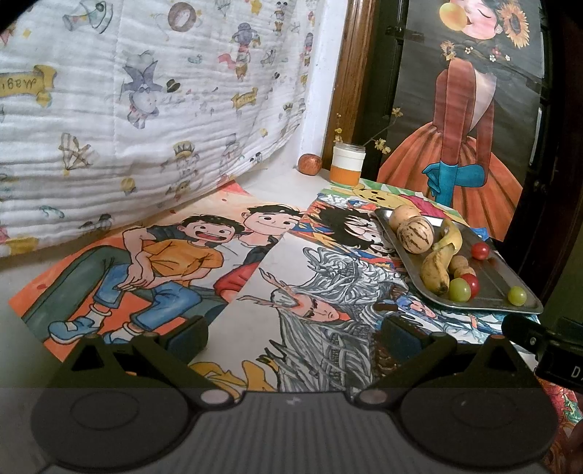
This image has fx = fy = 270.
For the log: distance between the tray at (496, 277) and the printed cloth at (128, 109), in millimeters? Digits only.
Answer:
479
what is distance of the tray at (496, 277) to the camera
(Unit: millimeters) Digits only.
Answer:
309
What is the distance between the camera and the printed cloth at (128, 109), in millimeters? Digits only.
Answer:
173
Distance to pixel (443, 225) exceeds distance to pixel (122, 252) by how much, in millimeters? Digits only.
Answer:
203
